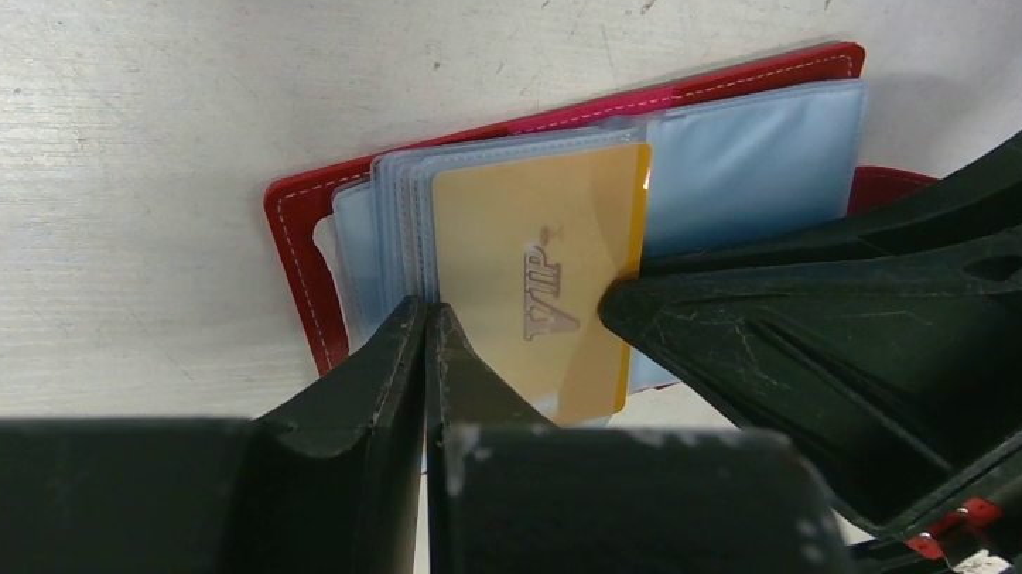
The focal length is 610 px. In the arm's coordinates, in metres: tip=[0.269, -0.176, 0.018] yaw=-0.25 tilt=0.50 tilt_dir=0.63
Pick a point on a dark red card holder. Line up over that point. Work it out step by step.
Dark red card holder: at (298, 195)
Spot straight below the gripper: (412, 285)
Error right in the picture: about -0.025 m
Error up in the picture: about 0.030 m
Picture right, in the arm's axes = (cos(yaw), sin(yaw)) = (cos(-0.25), sin(-0.25)) = (0.969, -0.247)
Picture up, in the arm's axes = (-sin(yaw), cos(yaw)) = (0.247, 0.969)
Move = error right * picture right + error up * picture up = -0.025 * (0.969, -0.247) + 0.030 * (0.247, 0.969) = (-0.017, 0.035) m
Target = tip + move = (0.269, -0.176) + (-0.017, 0.035) = (0.252, -0.141) m
Distance to move = sqrt((-0.017)^2 + 0.035^2) = 0.039 m
Lined up to begin with (within 0.02 m)? 0.039 >= 0.02, so no
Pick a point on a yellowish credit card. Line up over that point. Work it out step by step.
Yellowish credit card: at (540, 217)
Spot straight below the gripper: (412, 285)
Error right in the picture: about 0.030 m
Error up in the picture: about 0.020 m
Picture right, in the arm's axes = (cos(yaw), sin(yaw)) = (cos(-0.25), sin(-0.25)) = (0.969, -0.247)
Picture up, in the arm's axes = (-sin(yaw), cos(yaw)) = (0.247, 0.969)
Move = error right * picture right + error up * picture up = 0.030 * (0.969, -0.247) + 0.020 * (0.247, 0.969) = (0.034, 0.012) m
Target = tip + move = (0.269, -0.176) + (0.034, 0.012) = (0.303, -0.164) m
Distance to move = sqrt(0.034^2 + 0.012^2) = 0.036 m
Lined up to begin with (within 0.02 m)? 0.036 >= 0.02, so no
